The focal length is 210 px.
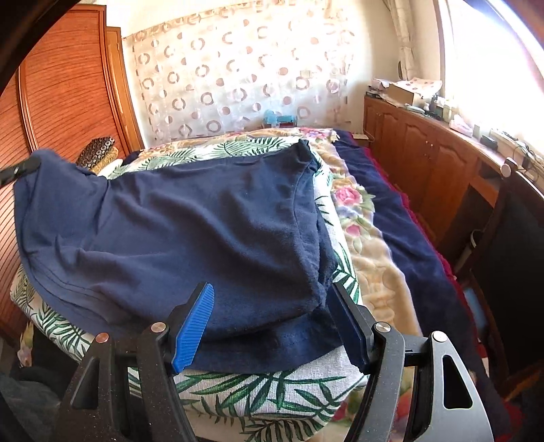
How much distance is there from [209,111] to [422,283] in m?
2.20

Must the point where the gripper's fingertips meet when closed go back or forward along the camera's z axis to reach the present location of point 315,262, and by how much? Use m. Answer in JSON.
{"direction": "forward", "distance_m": 0.027}

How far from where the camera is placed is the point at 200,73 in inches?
60.63

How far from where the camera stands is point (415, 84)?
3.535 ft

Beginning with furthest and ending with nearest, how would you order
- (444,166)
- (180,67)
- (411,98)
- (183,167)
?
(180,67) > (411,98) > (444,166) > (183,167)

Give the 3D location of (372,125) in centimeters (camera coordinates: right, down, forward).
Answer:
(97.9, -103.6, 164.4)

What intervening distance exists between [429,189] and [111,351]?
4.793ft

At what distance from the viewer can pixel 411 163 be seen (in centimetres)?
117.4

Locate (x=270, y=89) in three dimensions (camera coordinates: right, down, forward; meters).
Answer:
(0.006, -1.399, 1.688)

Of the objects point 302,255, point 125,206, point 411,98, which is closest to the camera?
point 302,255

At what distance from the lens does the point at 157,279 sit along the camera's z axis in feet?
0.58

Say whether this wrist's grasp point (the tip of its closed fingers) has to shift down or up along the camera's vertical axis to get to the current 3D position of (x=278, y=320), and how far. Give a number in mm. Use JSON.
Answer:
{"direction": "down", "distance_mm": 22}

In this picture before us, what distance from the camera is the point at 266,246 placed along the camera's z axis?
17.8cm

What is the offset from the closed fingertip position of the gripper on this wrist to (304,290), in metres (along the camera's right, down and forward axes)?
(0.023, 0.002, 0.013)

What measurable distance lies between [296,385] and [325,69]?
220.3cm

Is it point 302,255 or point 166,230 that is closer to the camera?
point 302,255

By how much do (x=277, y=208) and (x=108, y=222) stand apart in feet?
0.90

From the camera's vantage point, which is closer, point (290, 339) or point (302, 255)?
point (290, 339)

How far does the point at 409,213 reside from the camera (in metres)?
0.63

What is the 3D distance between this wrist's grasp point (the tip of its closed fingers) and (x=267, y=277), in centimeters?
3.0

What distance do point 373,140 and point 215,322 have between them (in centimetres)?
208.8

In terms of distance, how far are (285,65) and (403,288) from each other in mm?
2034

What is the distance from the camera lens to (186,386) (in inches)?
4.44

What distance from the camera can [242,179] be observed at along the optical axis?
28.3 centimetres

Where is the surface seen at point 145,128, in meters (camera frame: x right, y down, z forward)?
(-1.412, -1.213, 1.877)

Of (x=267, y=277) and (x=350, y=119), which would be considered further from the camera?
(x=350, y=119)

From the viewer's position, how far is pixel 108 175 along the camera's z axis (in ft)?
1.49
